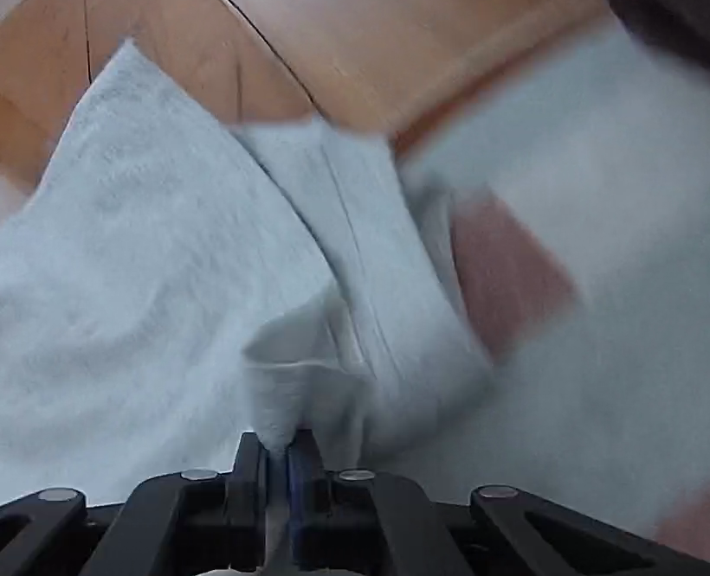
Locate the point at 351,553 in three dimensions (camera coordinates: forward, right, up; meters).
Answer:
(0.089, 0.000, -0.039)

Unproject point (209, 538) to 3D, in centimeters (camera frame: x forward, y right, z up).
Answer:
(8.6, -2.0, -3.6)

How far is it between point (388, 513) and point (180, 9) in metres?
0.431

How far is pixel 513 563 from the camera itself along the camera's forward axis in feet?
0.238

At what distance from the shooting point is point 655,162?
168 millimetres

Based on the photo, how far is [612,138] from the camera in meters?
0.179

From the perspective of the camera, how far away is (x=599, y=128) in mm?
183

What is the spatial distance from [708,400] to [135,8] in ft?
1.686

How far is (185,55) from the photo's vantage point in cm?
36.8

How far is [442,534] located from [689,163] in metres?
0.135

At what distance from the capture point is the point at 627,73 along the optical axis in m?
0.189

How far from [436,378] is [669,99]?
0.112 meters

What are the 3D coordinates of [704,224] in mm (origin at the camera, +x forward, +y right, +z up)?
(151, 92, 17)

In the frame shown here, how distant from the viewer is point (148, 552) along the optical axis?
6.8 cm

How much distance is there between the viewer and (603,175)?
175 millimetres

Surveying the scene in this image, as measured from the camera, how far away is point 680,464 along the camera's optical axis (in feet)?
0.427
